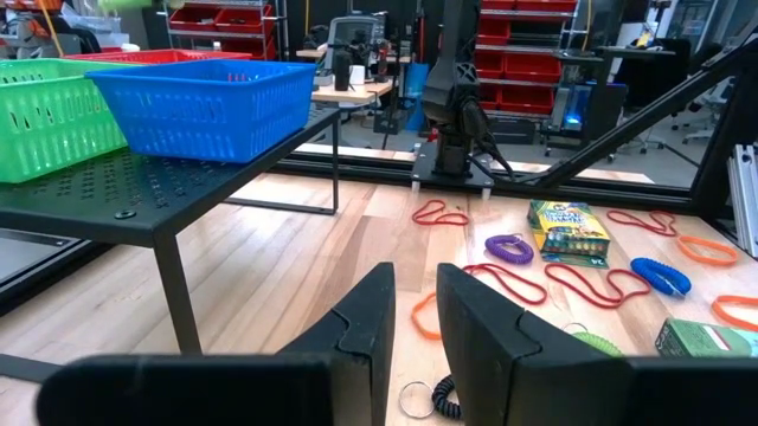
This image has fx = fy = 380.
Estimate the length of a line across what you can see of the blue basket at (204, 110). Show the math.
Actual size ≈ 15.0 cm
Edge pixels: (111, 111), (308, 111)
Size in pixels = 308 - 111 = 197 px
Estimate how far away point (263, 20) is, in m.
4.069
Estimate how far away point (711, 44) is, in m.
3.429
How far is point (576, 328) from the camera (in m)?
0.331
